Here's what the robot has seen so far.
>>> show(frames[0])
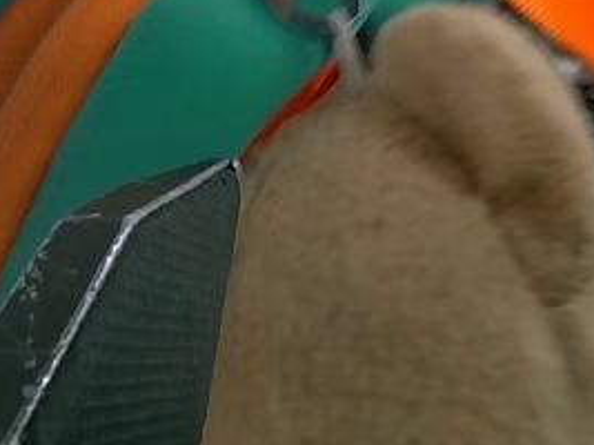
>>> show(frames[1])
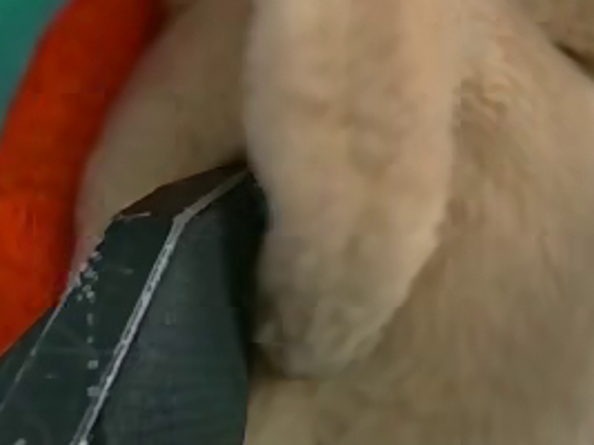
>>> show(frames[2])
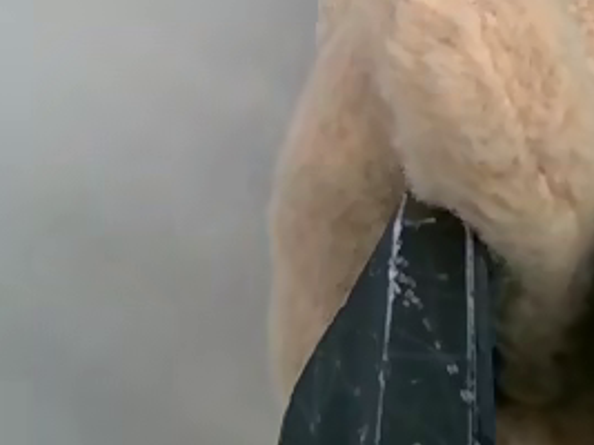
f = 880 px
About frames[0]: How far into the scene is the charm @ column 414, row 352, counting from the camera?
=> Depth: 10.2 centimetres.
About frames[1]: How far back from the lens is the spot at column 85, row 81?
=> It's 9.9 centimetres away.
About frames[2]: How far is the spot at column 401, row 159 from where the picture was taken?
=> 7.4 centimetres or so.
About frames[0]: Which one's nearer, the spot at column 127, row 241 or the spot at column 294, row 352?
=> Going with the spot at column 127, row 241.
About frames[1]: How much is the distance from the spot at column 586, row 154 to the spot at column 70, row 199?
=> I get 5.8 centimetres.
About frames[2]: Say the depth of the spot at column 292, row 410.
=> Maybe 6.6 centimetres.
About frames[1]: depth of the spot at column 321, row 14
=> I'd say 7.5 centimetres.
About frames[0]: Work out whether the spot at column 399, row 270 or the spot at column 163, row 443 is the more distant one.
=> Farther: the spot at column 399, row 270
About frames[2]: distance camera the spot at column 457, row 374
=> Roughly 6.1 centimetres.
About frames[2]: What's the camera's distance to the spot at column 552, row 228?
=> 7.0 centimetres, roughly.
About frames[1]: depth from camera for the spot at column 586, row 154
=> It's about 9.2 centimetres away.
